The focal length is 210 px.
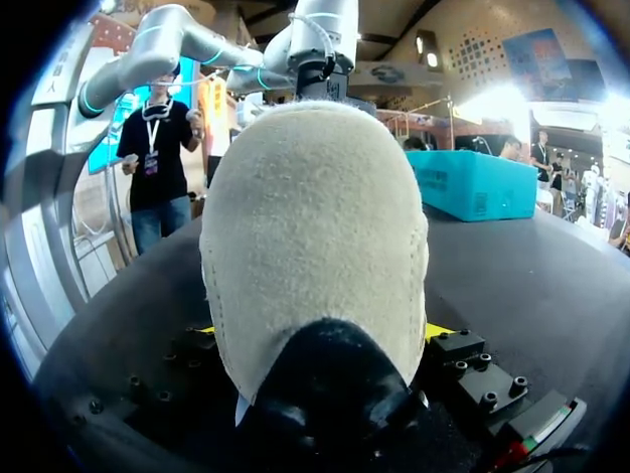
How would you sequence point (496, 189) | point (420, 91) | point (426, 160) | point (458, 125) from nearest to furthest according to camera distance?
point (496, 189)
point (426, 160)
point (458, 125)
point (420, 91)

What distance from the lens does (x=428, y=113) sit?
4.79 metres

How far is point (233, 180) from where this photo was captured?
0.06 metres

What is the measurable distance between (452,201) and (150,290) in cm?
54.4

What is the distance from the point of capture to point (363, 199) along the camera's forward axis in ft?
0.18

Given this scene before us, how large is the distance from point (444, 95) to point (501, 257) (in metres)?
6.62

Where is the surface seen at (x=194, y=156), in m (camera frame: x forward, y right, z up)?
(3.524, -2.415, 1.601)

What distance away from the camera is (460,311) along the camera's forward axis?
13.4cm

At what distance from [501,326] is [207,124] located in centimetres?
525.0

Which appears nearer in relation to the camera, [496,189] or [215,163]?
[496,189]

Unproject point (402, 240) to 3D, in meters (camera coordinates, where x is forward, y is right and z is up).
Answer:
(0.056, 0.024, -0.001)

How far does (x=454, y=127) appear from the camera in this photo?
4408 mm

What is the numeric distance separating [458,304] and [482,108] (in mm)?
6389

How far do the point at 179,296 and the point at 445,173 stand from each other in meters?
0.52

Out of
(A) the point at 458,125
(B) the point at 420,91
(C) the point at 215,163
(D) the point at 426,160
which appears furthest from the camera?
(B) the point at 420,91

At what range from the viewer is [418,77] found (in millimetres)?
4415

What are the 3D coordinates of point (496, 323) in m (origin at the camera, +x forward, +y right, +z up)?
(0.109, 0.141, -0.067)

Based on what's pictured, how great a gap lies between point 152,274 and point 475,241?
484 mm

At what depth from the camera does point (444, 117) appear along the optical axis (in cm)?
449.0

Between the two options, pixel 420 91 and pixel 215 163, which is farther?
pixel 420 91

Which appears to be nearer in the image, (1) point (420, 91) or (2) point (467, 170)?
(2) point (467, 170)

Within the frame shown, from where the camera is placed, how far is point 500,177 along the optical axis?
304mm

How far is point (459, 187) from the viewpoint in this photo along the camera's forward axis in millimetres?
347
